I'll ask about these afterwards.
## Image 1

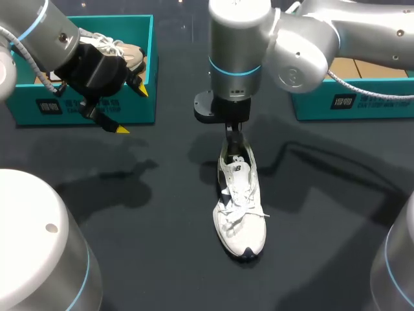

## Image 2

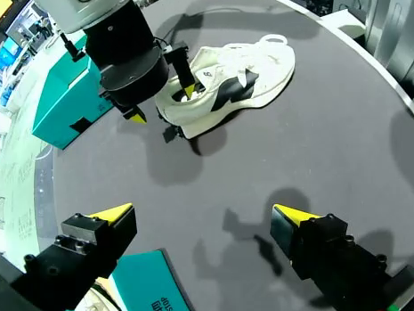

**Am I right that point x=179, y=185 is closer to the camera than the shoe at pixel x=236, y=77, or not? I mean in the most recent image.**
No

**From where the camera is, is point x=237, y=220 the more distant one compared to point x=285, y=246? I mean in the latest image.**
Yes

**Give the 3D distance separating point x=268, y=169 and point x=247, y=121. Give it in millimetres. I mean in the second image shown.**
Roughly 101 mm

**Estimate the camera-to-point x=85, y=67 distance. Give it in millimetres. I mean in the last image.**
Roughly 625 mm

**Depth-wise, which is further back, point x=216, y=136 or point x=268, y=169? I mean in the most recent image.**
Point x=216, y=136

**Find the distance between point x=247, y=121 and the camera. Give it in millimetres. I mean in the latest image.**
Roughly 346 mm

